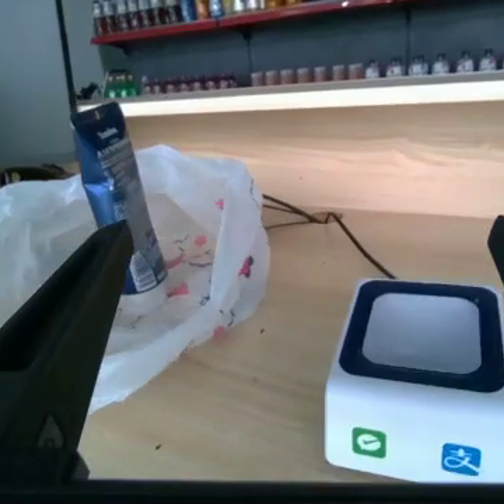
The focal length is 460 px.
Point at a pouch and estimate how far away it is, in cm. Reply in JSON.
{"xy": [115, 177], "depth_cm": 40.3}
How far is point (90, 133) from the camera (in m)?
0.39
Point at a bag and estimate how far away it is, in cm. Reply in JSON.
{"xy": [18, 266], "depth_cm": 41.1}
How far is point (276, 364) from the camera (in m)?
0.36
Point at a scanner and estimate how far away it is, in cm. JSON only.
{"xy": [423, 371], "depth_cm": 24.3}
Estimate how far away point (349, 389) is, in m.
0.24
